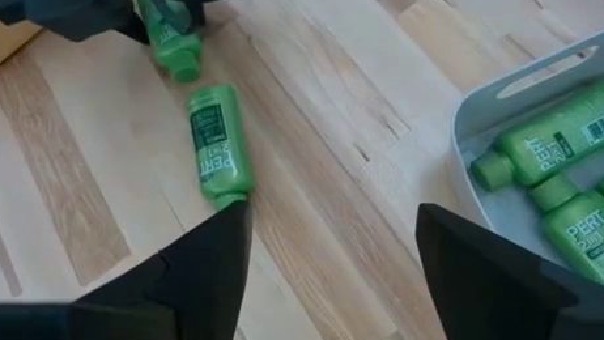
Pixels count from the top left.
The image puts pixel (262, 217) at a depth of 30.7 cm.
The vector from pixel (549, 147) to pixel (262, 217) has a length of 19.0 cm.
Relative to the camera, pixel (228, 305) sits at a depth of 8.6 cm.
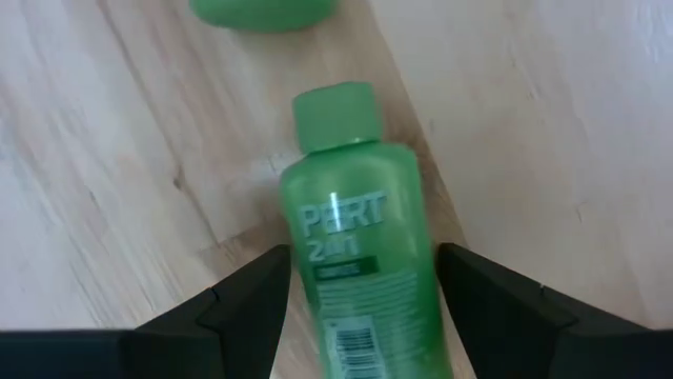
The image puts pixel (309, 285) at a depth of 8.5 cm.
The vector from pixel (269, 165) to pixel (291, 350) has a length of 6.1 cm.
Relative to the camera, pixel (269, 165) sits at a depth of 10.3 cm.
